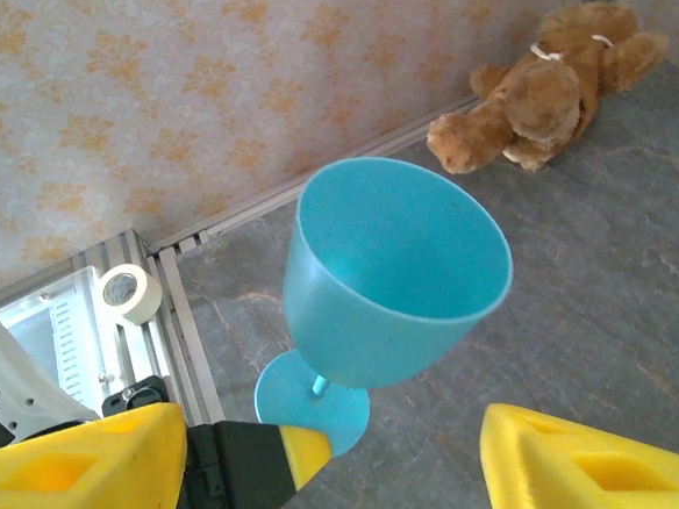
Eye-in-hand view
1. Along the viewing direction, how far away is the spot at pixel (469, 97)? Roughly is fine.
70 centimeters.
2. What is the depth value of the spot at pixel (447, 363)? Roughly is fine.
46 centimeters.
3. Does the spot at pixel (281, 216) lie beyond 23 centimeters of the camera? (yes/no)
Yes.
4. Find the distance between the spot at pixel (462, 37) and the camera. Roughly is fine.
61 centimeters.
